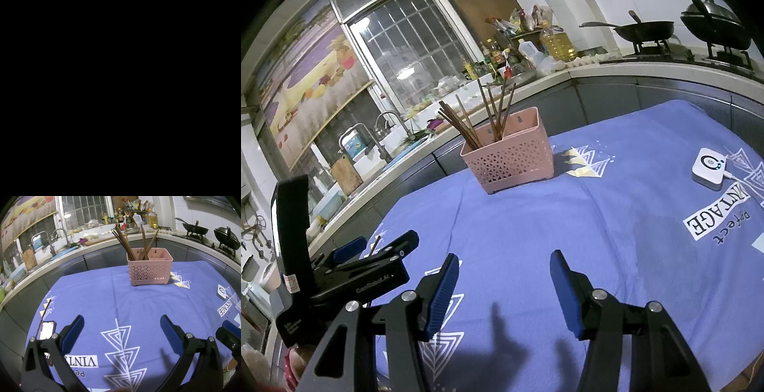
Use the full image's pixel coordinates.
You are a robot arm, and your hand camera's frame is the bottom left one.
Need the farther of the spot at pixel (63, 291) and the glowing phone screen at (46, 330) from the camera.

The spot at pixel (63, 291)

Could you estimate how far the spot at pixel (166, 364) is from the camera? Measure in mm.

147 millimeters

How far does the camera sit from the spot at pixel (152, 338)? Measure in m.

0.203 meters

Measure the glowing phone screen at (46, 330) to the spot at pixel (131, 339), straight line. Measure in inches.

11.5 inches

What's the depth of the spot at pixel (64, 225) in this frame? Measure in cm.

81.7 centimeters

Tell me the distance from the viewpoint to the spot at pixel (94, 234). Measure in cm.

91.0 centimeters

